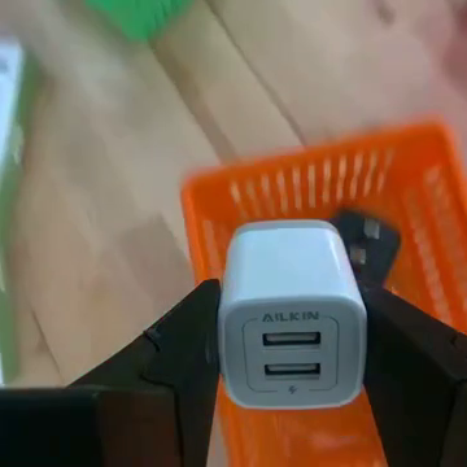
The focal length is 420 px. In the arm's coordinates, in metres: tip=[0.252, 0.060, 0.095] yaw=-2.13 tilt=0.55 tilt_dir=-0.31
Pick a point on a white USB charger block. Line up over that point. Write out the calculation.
White USB charger block: pixel (293, 313)
Going straight down, the gripper lands at: (295, 302)
Error right in the picture ≈ 0.001 m
Error up in the picture ≈ -0.003 m
Picture right, in the arm's axes = (cos(yaw), sin(yaw)) = (cos(-2.13), sin(-2.13)) = (-0.531, -0.848)
Picture up, in the arm's axes = (-sin(yaw), cos(yaw)) = (0.848, -0.531)
Move = error right × picture right + error up × picture up = 0.001 × (-0.531, -0.848) + (-0.003) × (0.848, -0.531) = (-0.003, 0.001) m
Target = tip + move = (0.252, 0.060) + (-0.003, 0.001) = (0.249, 0.061) m
Length of the move = √((-0.003)² + 0.001²) = 0.003 m
Lined up already (within 0.02 m)? 0.003 < 0.02, so yes
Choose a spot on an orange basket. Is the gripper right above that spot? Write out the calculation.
Orange basket: pixel (452, 247)
Going straight down, the gripper lands at: (295, 302)
Error right in the picture ≈ 0.060 m
Error up in the picture ≈ 0.022 m
Picture right, in the arm's axes = (cos(yaw), sin(yaw)) = (cos(-2.13), sin(-2.13)) = (-0.531, -0.848)
Picture up, in the arm's axes = (-sin(yaw), cos(yaw)) = (0.848, -0.531)
Move = error right × picture right + error up × picture up = 0.060 × (-0.531, -0.848) + 0.022 × (0.848, -0.531) = (-0.013, -0.063) m
Target = tip + move = (0.252, 0.060) + (-0.013, -0.063) = (0.239, -0.003) m
Length of the move = √((-0.013)² + (-0.063)²) = 0.064 m
Lined up (within 0.02 m)? 0.064 ≥ 0.02, so no
